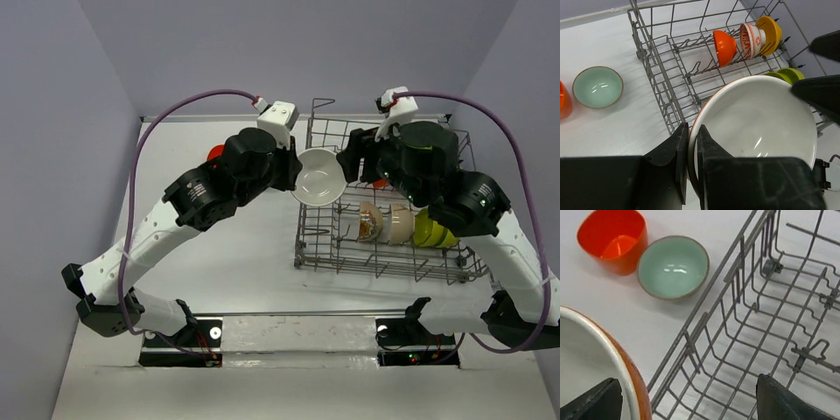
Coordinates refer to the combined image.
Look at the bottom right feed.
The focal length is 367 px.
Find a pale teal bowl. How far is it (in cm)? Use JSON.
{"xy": [672, 266], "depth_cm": 62.4}
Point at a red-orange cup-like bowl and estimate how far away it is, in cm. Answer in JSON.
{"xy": [612, 236], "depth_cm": 67.9}
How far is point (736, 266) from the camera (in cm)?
43.7
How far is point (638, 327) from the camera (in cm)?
61.8
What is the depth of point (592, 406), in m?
0.11
